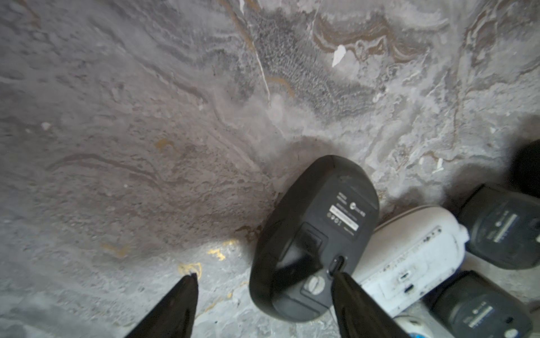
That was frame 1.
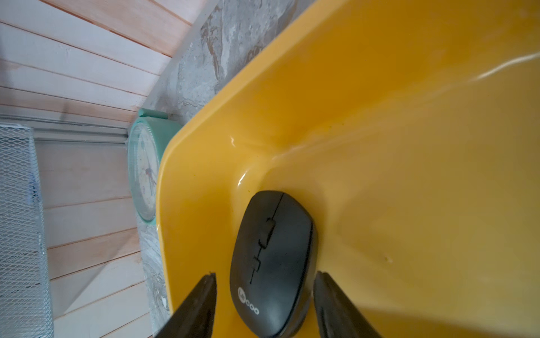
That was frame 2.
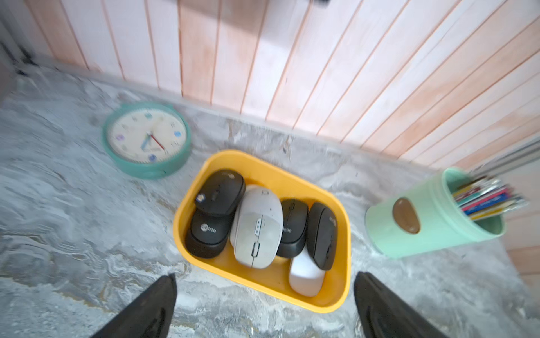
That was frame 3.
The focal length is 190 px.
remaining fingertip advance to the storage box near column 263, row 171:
213 millimetres
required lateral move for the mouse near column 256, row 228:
Left
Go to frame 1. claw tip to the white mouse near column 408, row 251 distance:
101 millimetres
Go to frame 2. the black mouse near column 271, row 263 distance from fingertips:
15 millimetres
